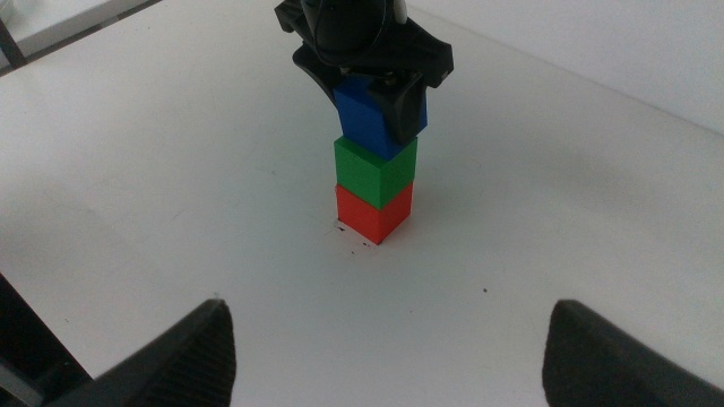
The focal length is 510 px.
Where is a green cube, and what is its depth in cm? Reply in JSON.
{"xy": [376, 179], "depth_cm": 40.4}
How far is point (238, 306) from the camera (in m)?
0.426
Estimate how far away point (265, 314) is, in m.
0.422
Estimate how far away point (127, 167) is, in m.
0.527
